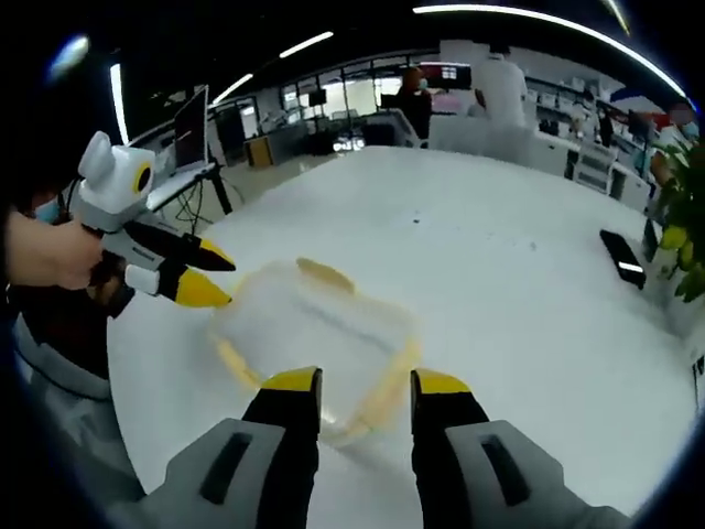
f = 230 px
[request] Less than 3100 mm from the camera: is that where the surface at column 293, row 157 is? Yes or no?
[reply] no
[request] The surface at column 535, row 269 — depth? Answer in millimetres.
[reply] 267 mm
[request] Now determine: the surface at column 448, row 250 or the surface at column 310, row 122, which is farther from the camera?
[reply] the surface at column 310, row 122
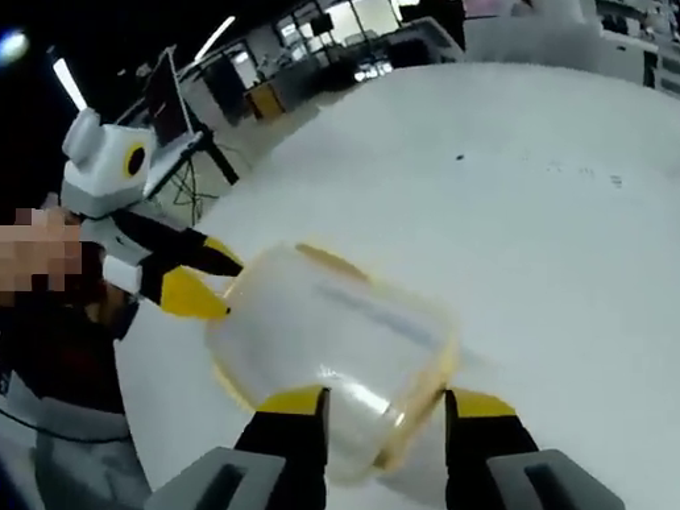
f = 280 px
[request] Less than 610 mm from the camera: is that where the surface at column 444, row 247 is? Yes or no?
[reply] yes
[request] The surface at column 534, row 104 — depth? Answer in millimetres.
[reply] 360 mm
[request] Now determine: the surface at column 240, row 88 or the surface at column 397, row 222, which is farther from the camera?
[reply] the surface at column 240, row 88
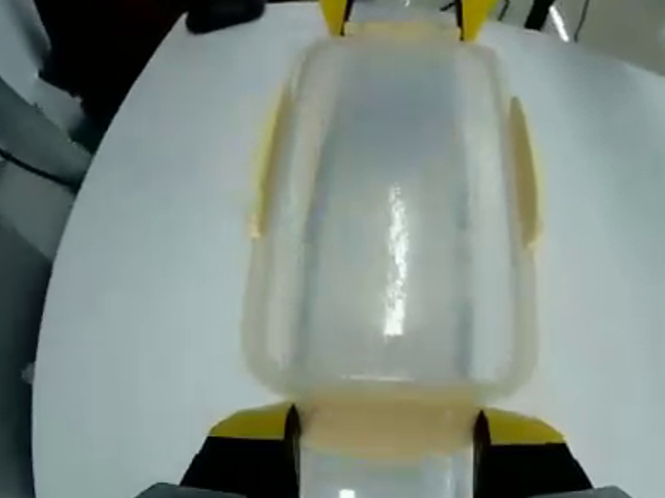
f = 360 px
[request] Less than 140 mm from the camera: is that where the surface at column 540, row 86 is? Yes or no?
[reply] no
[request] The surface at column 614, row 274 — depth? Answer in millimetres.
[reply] 224 mm
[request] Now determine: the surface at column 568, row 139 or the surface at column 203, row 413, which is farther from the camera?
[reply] the surface at column 568, row 139
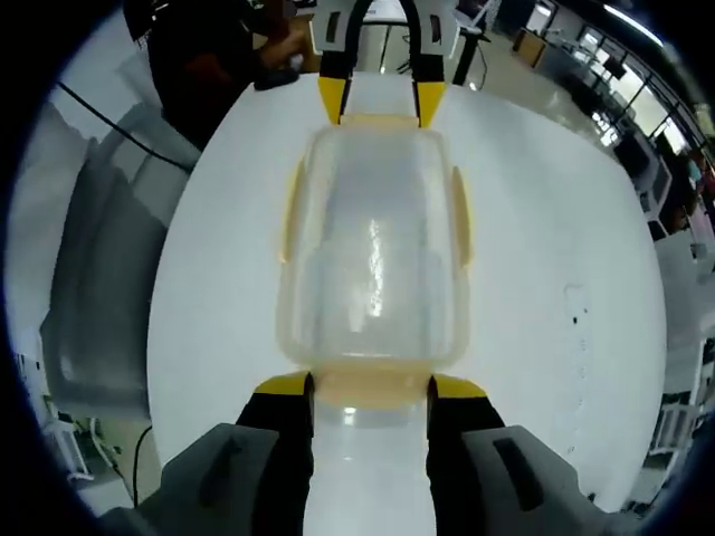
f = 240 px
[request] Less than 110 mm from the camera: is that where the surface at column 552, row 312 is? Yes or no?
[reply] no
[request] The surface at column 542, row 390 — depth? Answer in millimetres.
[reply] 205 mm
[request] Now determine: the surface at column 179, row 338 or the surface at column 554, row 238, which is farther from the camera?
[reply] the surface at column 554, row 238
